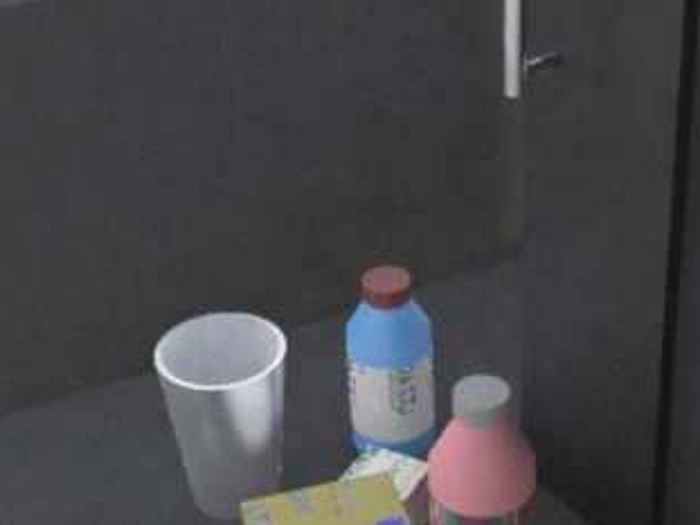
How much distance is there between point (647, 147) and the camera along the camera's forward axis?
31.73 inches

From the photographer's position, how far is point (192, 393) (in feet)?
3.08

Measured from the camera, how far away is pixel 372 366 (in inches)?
39.47

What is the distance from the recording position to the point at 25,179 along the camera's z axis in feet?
3.64

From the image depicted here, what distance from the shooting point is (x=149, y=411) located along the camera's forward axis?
1.10 m

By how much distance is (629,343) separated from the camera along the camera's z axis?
877mm

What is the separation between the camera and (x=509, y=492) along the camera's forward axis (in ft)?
2.79

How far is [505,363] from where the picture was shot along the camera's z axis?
112.2 centimetres

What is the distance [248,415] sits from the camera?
951 millimetres
